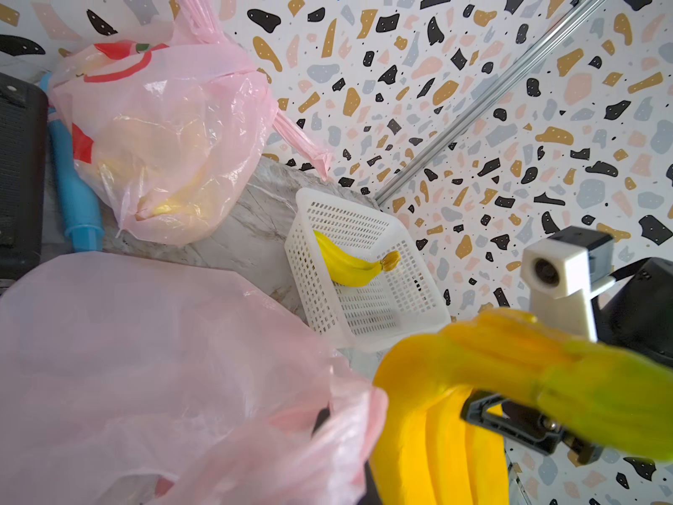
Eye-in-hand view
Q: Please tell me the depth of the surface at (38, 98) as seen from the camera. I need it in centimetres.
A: About 28.8 centimetres.
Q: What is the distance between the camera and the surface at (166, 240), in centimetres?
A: About 31.3 centimetres.
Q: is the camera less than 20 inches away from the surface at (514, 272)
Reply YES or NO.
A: NO.
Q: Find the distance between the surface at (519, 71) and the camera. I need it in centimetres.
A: About 70.6 centimetres.
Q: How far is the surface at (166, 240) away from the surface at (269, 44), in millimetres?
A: About 355 millimetres.
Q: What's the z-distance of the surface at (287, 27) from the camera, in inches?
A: About 18.3 inches.
